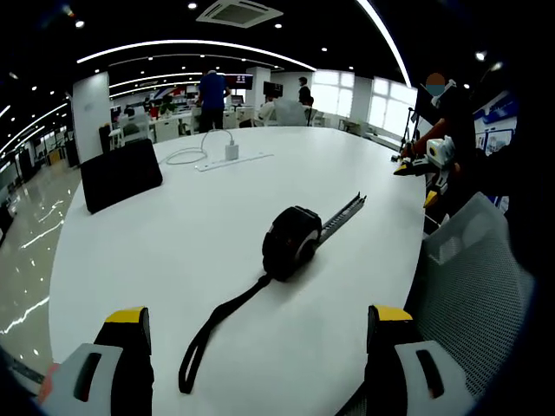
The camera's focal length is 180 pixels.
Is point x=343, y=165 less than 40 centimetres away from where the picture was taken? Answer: No
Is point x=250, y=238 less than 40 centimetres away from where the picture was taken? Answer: Yes
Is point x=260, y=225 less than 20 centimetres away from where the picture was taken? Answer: No
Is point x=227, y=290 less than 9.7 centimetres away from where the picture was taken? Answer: No
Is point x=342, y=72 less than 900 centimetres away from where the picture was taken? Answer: Yes
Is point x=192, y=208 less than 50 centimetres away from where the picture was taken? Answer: Yes
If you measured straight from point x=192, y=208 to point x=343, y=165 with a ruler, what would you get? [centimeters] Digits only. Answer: 59.2
